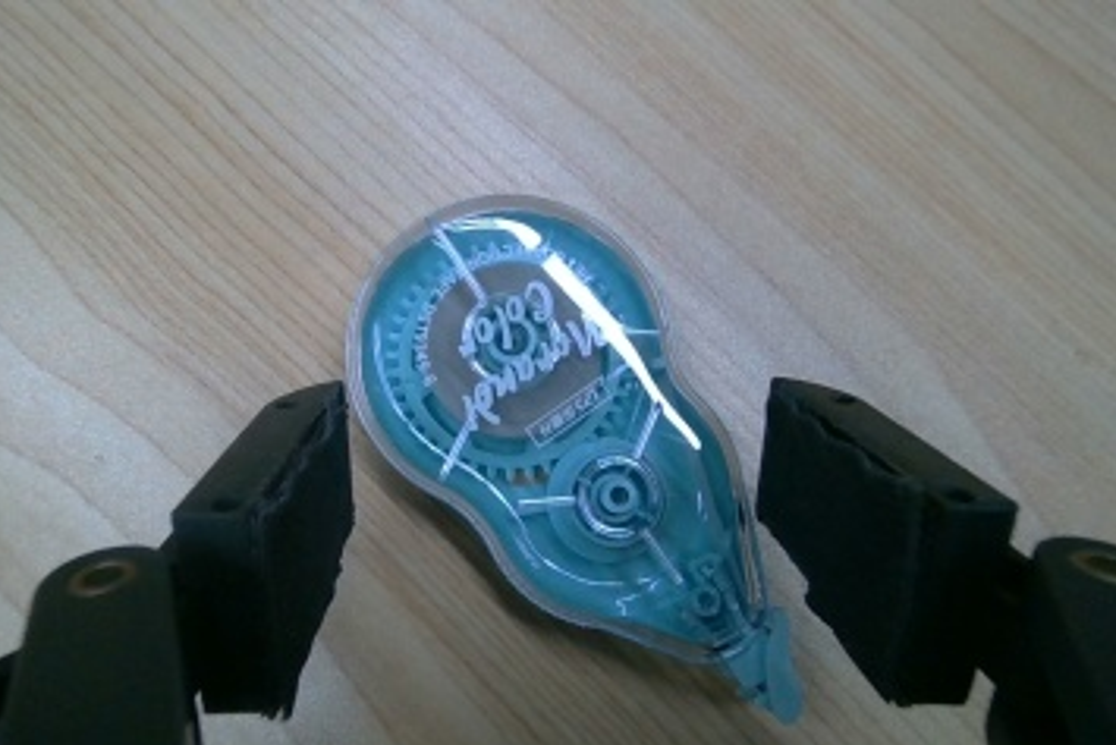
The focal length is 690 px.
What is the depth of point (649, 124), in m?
0.13
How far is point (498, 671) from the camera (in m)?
0.11
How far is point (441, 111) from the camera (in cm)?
13.0
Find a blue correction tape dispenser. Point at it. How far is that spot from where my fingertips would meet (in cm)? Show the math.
Where the fingertips would meet: at (552, 416), depth ≈ 11.2 cm
Blue correction tape dispenser: at (529, 413), depth ≈ 10.8 cm
Ahead = object depth - fingertip depth = 10.8 - 11.2 = -0.4 cm
Right of the fingertips ≈ -0.4 cm
Down from the fingertips ≈ -0.1 cm
Distance = √(ahead² + right² + down²) = √((-0.4)² + (-0.4)² + (-0.1)²) = 0.6 cm
